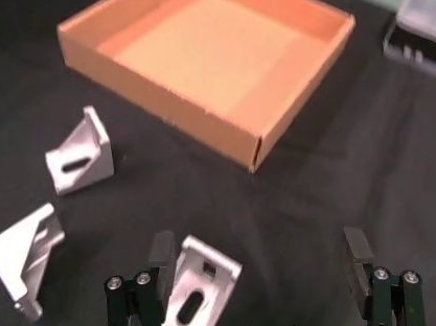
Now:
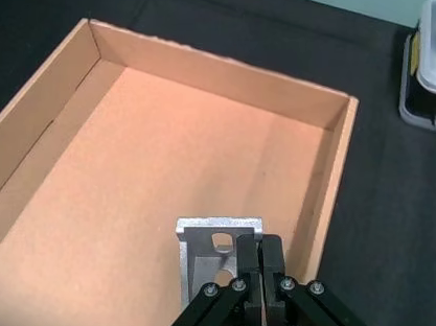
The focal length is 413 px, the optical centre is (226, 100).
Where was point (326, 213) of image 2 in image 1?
[325, 60]
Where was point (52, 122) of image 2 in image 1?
[160, 7]
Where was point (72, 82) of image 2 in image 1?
out of view
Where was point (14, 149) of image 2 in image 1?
[139, 8]
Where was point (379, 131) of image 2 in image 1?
[367, 56]
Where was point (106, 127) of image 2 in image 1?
[193, 16]
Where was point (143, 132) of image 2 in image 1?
[216, 23]
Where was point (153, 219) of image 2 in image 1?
[216, 61]
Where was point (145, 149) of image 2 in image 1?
[216, 31]
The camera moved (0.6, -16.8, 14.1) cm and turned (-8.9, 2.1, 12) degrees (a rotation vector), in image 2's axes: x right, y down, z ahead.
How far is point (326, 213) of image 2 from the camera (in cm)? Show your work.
In image 1: (325, 60)
Lens distortion: small
Corrected for the turn = (325, 60) rotated by (8.9, -2.1, -12) degrees = (295, -24)
Disparity in y = -24 - 213 = -237 px
Pixels from centre = -24 - 100 = -124 px
Depth = (focal length × move down - pixels from centre × move ahead) / disparity = (413 × (-16.8) - (-124) × 14.1) / (-237) = (-6938.4 - (-1748.4)) / (-237) = -5190 / (-237) = 21.9 cm
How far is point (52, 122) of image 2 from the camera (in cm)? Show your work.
In image 1: (160, 7)
Lens distortion: small
Corrected for the turn = (160, 7) rotated by (8.9, -2.1, -12) degrees = (115, -45)
Disparity in y = -45 - 122 = -167 px
Pixels from centre = -45 - 100 = -145 px
Depth = (focal length × move down - pixels from centre × move ahead) / disparity = (413 × (-16.8) - (-145) × 14.1) / (-167) = (-6938.4 - (-2044.5)) / (-167) = -4893.9 / (-167) = 29.3 cm
